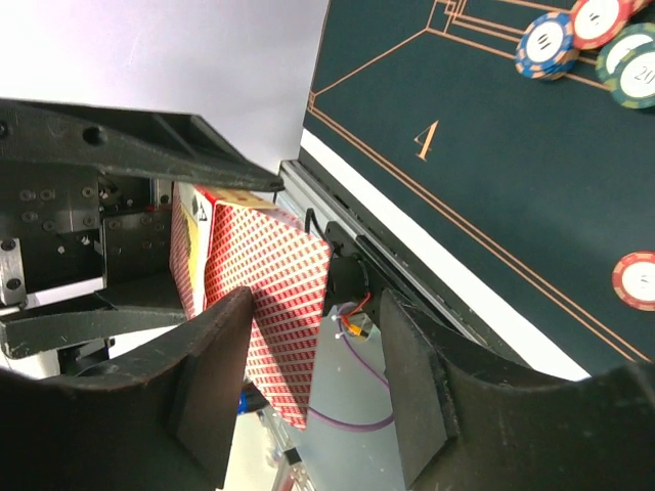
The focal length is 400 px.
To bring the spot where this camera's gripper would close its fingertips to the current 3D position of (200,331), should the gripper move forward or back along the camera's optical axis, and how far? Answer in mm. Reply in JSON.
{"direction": "back", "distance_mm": 53}

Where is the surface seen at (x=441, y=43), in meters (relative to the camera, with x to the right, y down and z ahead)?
(0.119, -0.206, 0.410)

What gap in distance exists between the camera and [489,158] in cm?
37.6

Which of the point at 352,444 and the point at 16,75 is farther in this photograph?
the point at 352,444

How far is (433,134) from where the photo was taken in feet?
1.415

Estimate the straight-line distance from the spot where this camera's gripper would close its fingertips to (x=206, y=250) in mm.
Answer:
56

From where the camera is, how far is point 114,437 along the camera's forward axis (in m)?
0.053

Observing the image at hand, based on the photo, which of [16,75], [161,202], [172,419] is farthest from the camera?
[16,75]

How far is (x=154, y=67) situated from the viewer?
0.549 m

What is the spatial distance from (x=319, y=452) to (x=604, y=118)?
2.263 feet

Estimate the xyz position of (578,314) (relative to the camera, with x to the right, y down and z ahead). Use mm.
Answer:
(203, 57, 319)

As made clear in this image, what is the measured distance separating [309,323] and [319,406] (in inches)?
25.24

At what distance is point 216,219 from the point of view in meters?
0.167

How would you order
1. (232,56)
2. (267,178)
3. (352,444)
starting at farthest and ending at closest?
1. (352,444)
2. (232,56)
3. (267,178)

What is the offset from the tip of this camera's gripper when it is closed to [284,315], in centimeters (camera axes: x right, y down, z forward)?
(-1.1, 0.6, -0.9)

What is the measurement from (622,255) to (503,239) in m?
0.099

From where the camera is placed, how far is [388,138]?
1.619 feet

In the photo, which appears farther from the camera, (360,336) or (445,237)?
(360,336)

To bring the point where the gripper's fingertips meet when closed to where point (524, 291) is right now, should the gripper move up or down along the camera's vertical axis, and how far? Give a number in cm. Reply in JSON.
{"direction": "down", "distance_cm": 2.3}

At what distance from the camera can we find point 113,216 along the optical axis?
197 mm

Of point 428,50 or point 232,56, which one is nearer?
point 428,50

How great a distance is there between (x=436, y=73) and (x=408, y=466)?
0.410m

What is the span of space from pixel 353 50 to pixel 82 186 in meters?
0.446

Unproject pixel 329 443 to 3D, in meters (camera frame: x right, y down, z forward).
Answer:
(0.007, 0.351, 0.705)

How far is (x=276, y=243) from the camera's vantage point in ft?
0.457

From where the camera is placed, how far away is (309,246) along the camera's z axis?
5.08 inches

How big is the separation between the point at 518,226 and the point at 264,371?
11.50 inches
